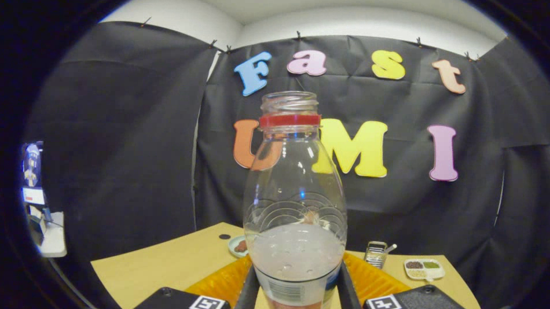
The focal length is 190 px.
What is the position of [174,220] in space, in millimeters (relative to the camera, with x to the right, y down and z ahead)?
(-653, 442, 1016)

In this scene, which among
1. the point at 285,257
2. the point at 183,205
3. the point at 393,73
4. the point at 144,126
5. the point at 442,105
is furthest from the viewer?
the point at 183,205

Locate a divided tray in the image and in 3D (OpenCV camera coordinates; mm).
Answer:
(424, 268), at (504, 427, 372)

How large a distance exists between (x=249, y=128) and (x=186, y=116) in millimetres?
505

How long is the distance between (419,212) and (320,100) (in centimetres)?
79.7

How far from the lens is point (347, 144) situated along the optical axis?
0.828 metres

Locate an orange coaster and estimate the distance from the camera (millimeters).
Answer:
(216, 284), 79 millimeters

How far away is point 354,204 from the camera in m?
0.736

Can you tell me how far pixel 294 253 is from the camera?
0.261ft

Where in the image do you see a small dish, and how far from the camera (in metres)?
(237, 246), 0.635 metres

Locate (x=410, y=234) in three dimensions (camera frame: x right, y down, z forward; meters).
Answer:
(0.589, 0.379, 0.600)

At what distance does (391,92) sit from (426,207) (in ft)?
2.189

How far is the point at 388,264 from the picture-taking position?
1.540 feet

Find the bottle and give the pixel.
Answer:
[294,220]

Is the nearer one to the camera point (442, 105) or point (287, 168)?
point (287, 168)

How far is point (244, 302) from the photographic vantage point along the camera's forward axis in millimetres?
65

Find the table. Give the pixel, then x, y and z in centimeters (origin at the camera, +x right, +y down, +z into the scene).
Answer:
(151, 267), at (-44.6, 40.7, 43.2)

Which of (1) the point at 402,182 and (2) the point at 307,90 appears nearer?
(1) the point at 402,182

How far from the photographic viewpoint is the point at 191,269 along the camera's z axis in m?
0.461

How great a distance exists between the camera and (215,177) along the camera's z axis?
110.3 cm

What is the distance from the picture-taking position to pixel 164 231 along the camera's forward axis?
3.102ft

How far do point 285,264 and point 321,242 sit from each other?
0.076ft
